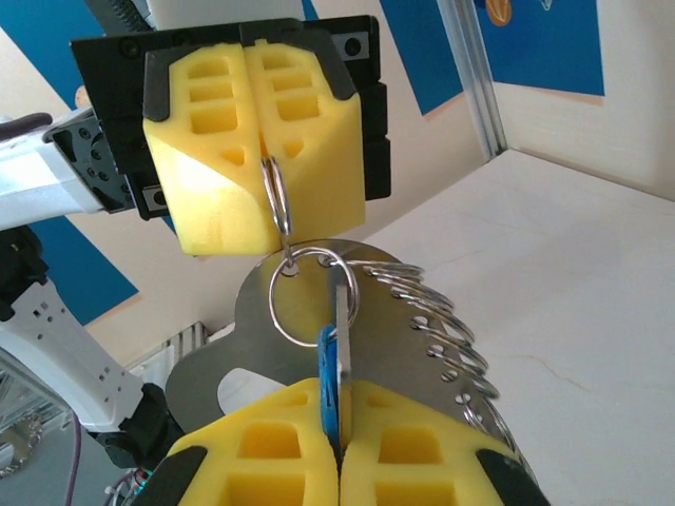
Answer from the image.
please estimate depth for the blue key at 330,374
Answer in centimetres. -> approx. 7.2 cm
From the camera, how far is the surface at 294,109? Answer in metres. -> approx. 0.098 m
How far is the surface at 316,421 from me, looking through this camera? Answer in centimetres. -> approx. 7.2 cm
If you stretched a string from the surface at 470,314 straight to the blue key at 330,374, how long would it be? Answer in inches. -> approx. 20.6 in
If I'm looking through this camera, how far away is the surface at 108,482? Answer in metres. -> approx. 0.618 m
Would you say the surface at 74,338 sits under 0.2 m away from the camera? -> no
